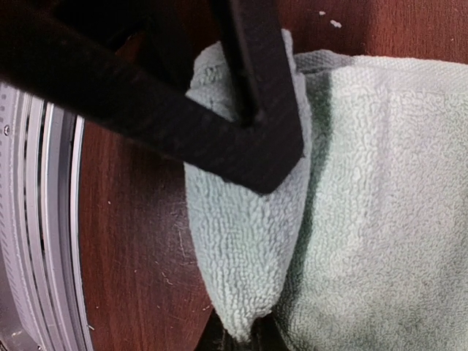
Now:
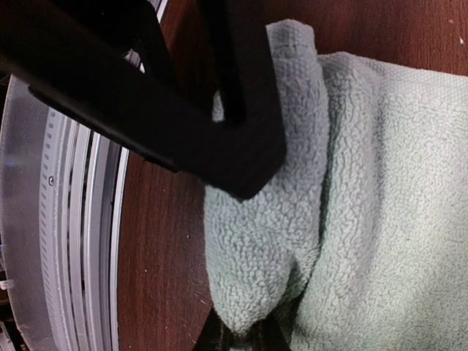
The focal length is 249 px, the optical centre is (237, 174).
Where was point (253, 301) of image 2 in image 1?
moved
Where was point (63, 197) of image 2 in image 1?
[20, 147]
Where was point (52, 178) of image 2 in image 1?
[8, 126]
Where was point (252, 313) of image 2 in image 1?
moved
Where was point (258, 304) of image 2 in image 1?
moved
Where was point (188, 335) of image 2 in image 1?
[161, 274]
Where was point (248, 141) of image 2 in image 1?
moved
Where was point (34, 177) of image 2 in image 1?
out of view
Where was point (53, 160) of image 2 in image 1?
[9, 110]
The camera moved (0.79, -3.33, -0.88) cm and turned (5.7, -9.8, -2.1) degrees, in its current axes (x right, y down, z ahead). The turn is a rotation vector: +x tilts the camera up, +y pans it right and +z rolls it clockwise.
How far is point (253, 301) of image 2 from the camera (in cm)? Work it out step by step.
In image 1: it moved, so can't triangulate
Estimated depth ≈ 6.2 cm
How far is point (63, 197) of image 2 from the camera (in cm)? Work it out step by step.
In image 1: (20, 147)
Lens distortion: too large to triangulate
Estimated depth ≈ 18.8 cm
